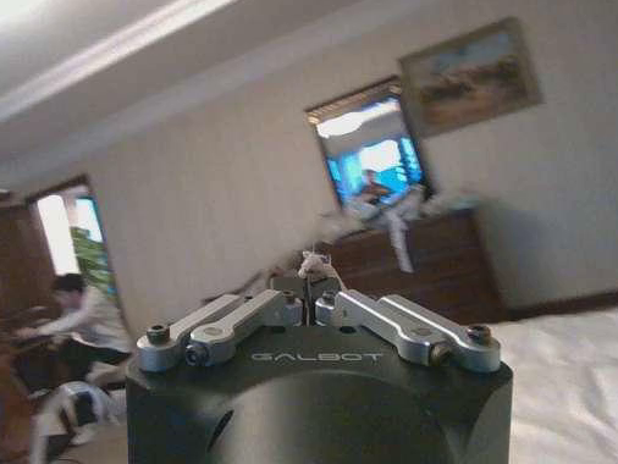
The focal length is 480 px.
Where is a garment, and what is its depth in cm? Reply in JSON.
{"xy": [94, 324], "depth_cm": 367.8}
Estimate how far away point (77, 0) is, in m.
2.618
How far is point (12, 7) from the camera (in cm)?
249.6
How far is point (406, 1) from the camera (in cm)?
350.4
